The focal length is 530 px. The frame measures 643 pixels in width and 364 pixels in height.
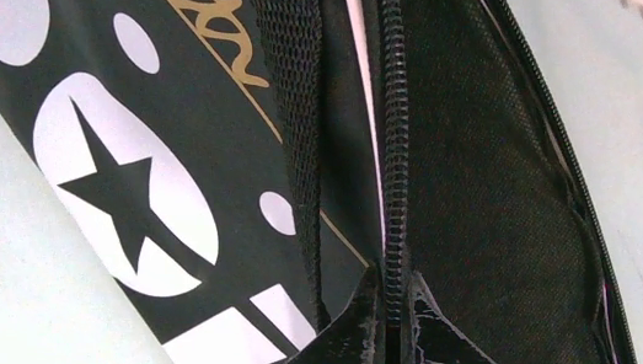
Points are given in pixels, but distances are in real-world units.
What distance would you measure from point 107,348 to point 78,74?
127 millimetres

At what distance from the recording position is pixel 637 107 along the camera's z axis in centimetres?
29.8

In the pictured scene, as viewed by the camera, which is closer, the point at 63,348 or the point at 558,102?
the point at 63,348

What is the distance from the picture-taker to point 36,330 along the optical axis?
265 millimetres

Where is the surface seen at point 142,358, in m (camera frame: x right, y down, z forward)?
(-0.086, 0.086, 0.266)

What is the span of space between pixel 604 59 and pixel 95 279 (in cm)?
30.3

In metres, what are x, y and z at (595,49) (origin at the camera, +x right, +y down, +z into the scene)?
(0.163, -0.080, 0.299)

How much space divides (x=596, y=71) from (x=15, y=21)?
298 mm

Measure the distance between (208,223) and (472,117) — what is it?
0.13 m

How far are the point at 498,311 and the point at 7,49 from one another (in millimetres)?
256

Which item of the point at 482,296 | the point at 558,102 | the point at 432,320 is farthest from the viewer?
the point at 558,102

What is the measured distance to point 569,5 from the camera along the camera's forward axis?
0.30 meters

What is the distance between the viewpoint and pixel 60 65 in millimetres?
251

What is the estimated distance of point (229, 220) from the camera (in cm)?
23.8

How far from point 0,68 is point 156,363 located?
15.3 cm

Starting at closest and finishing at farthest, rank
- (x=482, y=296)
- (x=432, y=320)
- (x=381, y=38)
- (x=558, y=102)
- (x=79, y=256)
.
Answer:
(x=432, y=320) → (x=381, y=38) → (x=482, y=296) → (x=79, y=256) → (x=558, y=102)

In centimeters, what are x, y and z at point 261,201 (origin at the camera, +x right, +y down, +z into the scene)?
(-2.4, 0.8, 22.8)

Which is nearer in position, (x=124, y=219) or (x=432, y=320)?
(x=432, y=320)

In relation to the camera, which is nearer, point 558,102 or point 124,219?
point 124,219

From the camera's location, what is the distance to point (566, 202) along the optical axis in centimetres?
26.4

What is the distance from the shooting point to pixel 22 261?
0.27 meters

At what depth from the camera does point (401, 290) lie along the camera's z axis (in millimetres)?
114

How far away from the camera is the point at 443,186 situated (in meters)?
0.24
